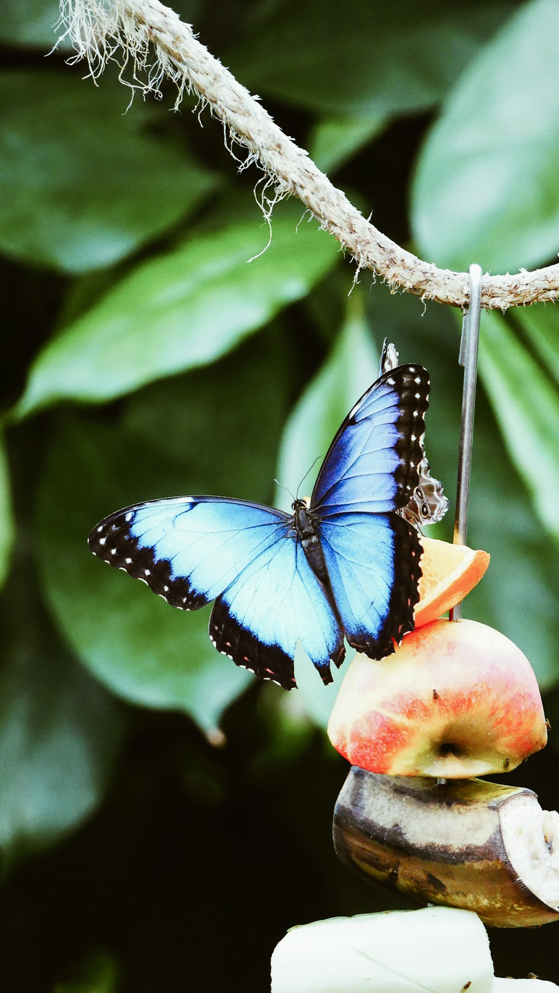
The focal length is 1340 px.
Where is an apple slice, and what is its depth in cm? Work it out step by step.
Location: (441, 705)
Opposite edges: (330, 719), (538, 693)
Span in pixels = √((538 − 330)² + (719 − 693)²) = 210 px
Real span ≈ 6.6 cm
Distance from the camera = focal length × real span ÷ span in pixels = 1340 × 6.6 ÷ 210 = 42.1 cm
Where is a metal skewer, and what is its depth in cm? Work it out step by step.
Location: (467, 411)
Opposite edges: (455, 619), (475, 262)
Span in pixels = √((475 − 455)² + (619 − 262)²) = 358 px
Real span ≈ 11.7 cm
Distance from the camera = focal length × real span ÷ span in pixels = 1340 × 11.7 ÷ 358 = 43.8 cm
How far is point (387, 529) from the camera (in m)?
0.415
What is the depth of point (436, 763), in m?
0.431
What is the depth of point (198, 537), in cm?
44.9
